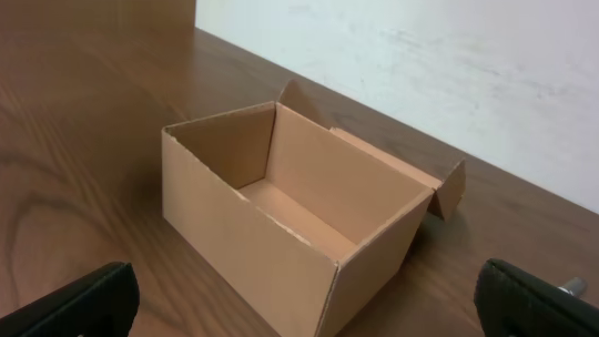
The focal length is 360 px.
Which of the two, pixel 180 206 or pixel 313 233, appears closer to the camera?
pixel 180 206

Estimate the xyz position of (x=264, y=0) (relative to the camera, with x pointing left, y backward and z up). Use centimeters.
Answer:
(8.0, -81.6, 38.8)

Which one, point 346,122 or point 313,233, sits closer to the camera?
point 313,233

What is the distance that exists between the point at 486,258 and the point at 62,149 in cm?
49.3

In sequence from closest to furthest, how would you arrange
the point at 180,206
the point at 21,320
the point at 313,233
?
the point at 21,320 → the point at 180,206 → the point at 313,233

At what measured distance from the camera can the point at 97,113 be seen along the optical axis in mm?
502

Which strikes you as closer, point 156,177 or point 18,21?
point 156,177

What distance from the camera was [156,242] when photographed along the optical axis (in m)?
0.326

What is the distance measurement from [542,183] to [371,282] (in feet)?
1.383

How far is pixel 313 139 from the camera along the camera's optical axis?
366mm

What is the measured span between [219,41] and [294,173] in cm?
66.3

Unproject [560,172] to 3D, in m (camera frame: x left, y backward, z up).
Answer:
(-0.390, -0.529, -0.006)

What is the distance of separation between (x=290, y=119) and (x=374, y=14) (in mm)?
384

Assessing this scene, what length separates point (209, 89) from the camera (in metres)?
0.646

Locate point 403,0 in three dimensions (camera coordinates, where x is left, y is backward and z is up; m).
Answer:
(-0.179, -0.606, 0.290)

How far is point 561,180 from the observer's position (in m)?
0.531

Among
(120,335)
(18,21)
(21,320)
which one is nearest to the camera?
(21,320)

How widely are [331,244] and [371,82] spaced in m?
0.428

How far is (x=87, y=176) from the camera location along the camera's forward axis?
0.384 m

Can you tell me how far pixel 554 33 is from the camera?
48.4 cm

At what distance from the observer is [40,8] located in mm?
751

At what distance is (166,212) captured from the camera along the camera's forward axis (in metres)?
0.343

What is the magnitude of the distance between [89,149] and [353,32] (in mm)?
503
